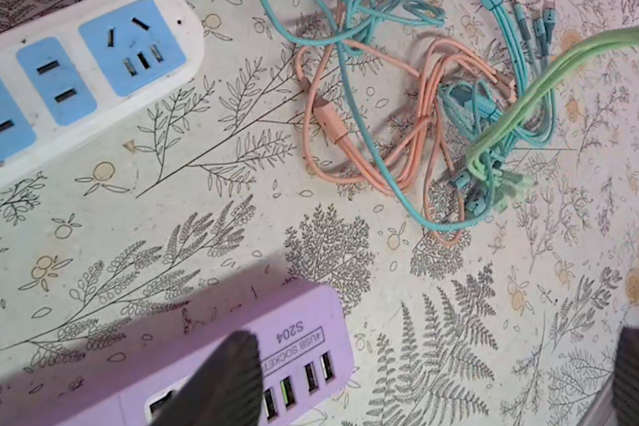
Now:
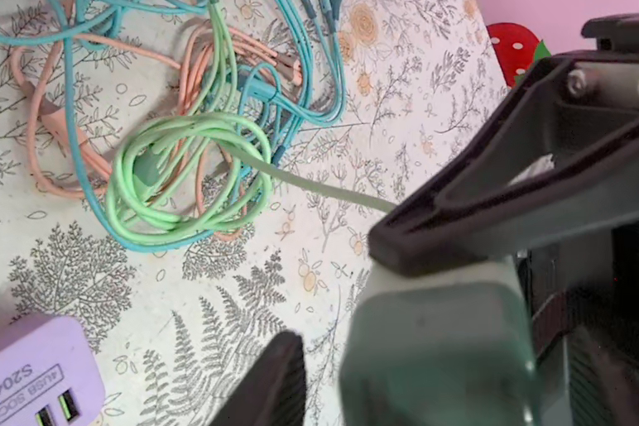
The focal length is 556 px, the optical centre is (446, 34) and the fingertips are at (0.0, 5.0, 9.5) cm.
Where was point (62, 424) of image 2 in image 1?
[321, 382]
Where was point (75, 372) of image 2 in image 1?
[333, 338]
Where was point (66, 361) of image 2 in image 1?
[327, 326]
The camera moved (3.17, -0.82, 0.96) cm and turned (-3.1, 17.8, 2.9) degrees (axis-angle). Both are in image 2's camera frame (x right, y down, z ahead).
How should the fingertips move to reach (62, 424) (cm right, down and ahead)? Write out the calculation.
Match in image 1: (321, 382)
Lens distortion: small
With the camera's turn undone = (321, 382) rotated by (3.1, -17.8, -2.9) degrees = (147, 391)
Shift in x = 147 − 62 = 85 px
Pixels from centre = 147 − 446 = -299 px
Depth = (focal length × move right − pixels from centre × move ahead) ÷ shift = (556 × 3.17 − (-299) × 0.96) ÷ 85 = (1762.52 − (-287.04)) ÷ 85 = 2049.56 ÷ 85 = 24.1 cm
Right of the camera ≈ -16.7 cm
Down from the camera ≈ 15.9 cm
From the fingertips = (right, down, depth) − fingertips = (-16.7, 15.9, 24.1) − (0.0, 5.0, 9.5) = (-16.7, 10.9, 14.6) cm
Between the fingers? no
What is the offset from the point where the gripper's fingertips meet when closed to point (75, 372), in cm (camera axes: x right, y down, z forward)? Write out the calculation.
Match in image 1: (333, 338)
Lens distortion: small
With the camera's turn undone = (333, 338) rotated by (3.1, -17.8, -2.9) degrees = (158, 342)
Shift in x = 158 − 75 = 83 px
Pixels from centre = 158 − 446 = -288 px
Depth = (focal length × move right − pixels from centre × move ahead) ÷ shift = (556 × 3.17 − (-288) × 0.96) ÷ 83 = (1762.52 − (-276.48)) ÷ 83 = 2039 ÷ 83 = 24.6 cm
Right of the camera ≈ -16.4 cm
Down from the camera ≈ 14.0 cm
From the fingertips = (right, down, depth) − fingertips = (-16.4, 14.0, 24.6) − (0.0, 5.0, 9.5) = (-16.4, 9.0, 15.1) cm
Between the fingers? no
